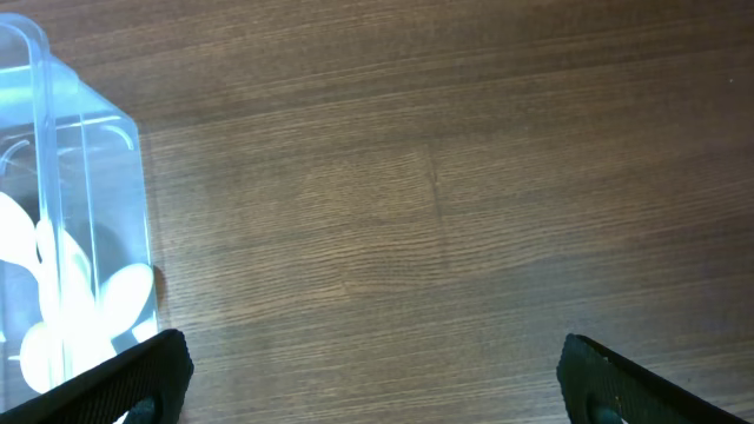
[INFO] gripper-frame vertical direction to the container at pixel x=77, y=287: down
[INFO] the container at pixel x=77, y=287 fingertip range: 241 millimeters
